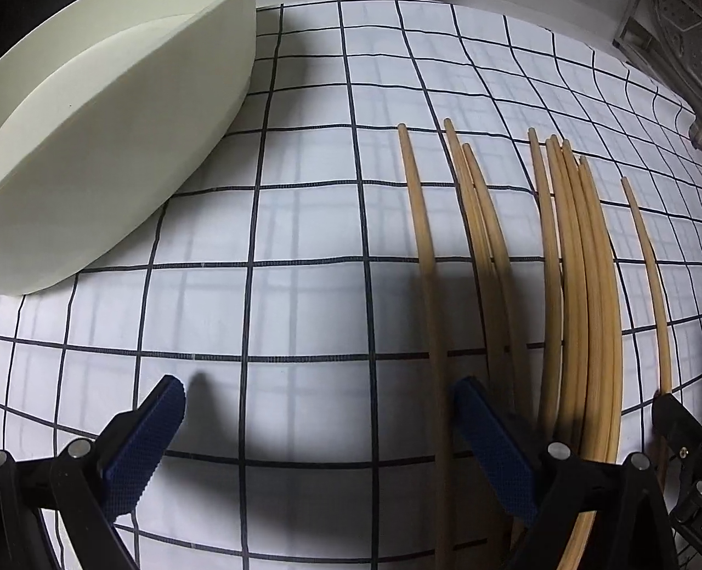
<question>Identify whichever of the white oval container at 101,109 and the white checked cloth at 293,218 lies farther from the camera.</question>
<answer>It would be the white checked cloth.</answer>
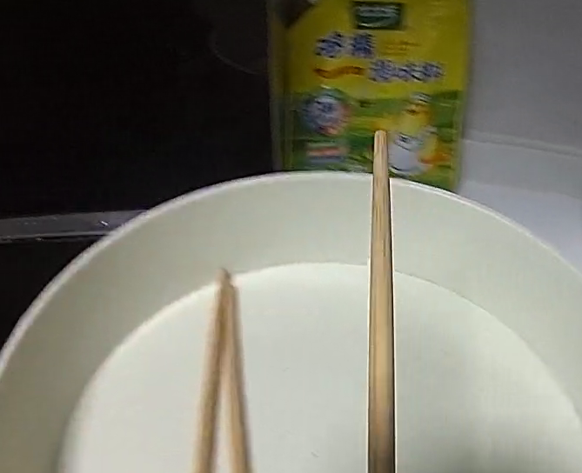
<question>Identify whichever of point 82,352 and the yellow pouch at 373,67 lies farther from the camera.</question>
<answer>It would be the yellow pouch at 373,67.</answer>
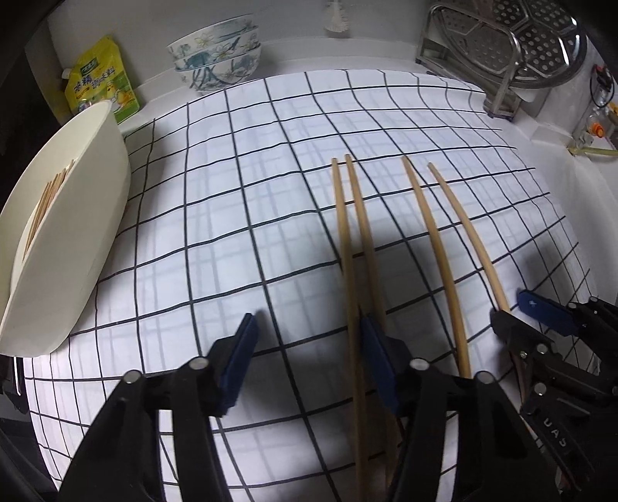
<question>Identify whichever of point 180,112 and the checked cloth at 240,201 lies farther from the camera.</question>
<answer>It would be point 180,112.</answer>
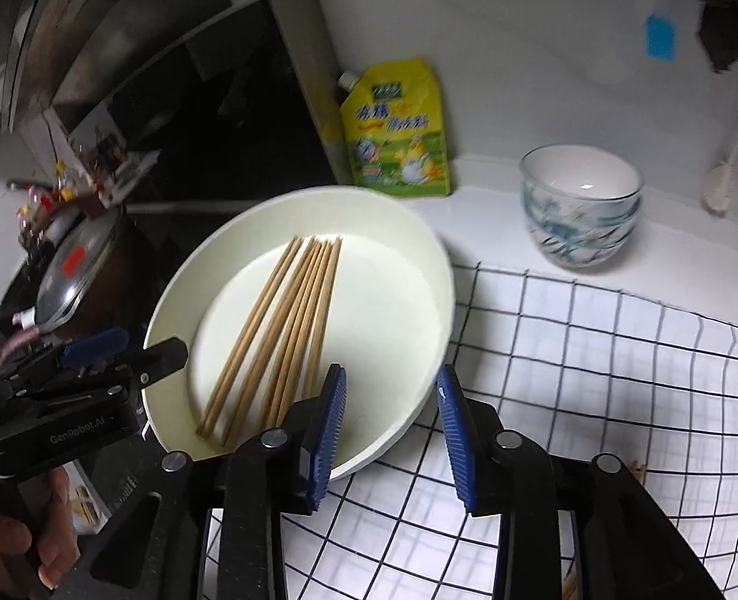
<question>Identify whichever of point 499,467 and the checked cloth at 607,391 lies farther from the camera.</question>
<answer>It would be the checked cloth at 607,391.</answer>
